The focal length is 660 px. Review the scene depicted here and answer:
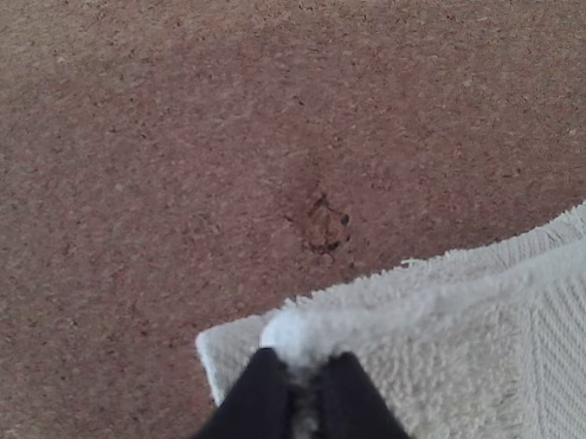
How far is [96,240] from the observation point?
152mm

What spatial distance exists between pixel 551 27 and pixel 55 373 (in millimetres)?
164

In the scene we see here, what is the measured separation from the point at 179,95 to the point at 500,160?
83mm

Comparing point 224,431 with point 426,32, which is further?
point 426,32

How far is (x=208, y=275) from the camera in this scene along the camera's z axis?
0.502 feet

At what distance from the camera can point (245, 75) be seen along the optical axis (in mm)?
160

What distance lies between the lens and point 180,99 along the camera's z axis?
0.16 metres

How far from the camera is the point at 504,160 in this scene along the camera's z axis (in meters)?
0.16

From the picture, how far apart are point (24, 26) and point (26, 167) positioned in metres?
0.04

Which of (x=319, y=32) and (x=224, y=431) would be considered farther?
(x=319, y=32)

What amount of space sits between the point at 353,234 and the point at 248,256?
0.03 m

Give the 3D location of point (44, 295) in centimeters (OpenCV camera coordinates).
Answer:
(-6.2, 1.9, 15.0)

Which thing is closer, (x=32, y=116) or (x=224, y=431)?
(x=224, y=431)

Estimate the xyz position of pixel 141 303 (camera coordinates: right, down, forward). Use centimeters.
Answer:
(-3.6, 2.0, 15.1)

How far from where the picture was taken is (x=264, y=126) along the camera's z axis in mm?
159

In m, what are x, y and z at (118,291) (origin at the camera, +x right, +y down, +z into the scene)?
(-0.042, 0.017, 0.151)

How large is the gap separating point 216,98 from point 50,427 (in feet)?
0.30

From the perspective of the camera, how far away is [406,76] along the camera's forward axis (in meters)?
0.16

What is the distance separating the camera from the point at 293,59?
0.16 metres

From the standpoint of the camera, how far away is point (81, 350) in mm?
149

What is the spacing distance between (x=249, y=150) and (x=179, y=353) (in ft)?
0.17
